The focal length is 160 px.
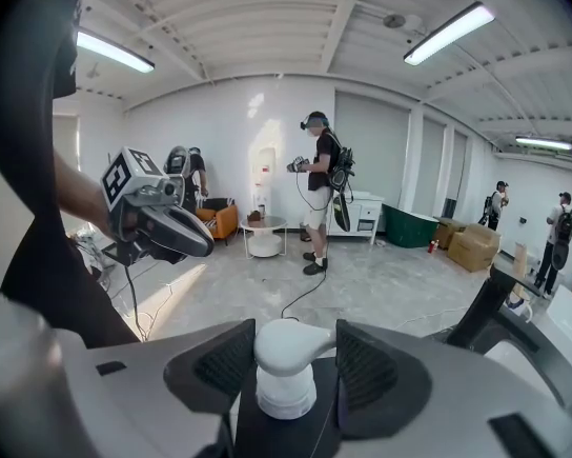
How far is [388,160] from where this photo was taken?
8.554 feet

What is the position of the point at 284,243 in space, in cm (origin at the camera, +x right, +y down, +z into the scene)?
(-2.4, 21.3, 228.7)

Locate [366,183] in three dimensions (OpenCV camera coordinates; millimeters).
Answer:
(1496, -874, 2741)

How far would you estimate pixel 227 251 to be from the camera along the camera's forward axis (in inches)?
87.29

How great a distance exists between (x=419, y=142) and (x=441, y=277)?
2.50 m

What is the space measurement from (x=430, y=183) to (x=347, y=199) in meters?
2.29

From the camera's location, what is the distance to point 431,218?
2421 mm

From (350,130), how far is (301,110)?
92.1 centimetres

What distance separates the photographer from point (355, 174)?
8.820 feet

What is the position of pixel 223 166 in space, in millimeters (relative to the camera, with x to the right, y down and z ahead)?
(-1067, -1063, 2573)

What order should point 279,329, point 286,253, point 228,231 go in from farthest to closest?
point 228,231
point 286,253
point 279,329

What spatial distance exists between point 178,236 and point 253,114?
2.90 metres

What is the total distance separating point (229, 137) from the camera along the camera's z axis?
243.7 centimetres

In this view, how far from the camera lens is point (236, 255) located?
2.10 meters

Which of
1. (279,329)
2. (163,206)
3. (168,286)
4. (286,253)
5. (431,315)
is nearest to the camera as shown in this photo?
(279,329)

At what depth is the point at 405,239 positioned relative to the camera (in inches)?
92.63

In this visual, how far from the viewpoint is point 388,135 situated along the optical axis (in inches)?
97.05

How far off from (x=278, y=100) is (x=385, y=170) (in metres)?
2.29

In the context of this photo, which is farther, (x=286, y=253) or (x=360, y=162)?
(x=360, y=162)

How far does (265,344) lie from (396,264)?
2.40m

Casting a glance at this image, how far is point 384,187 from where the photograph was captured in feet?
9.07

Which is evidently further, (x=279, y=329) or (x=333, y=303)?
(x=333, y=303)
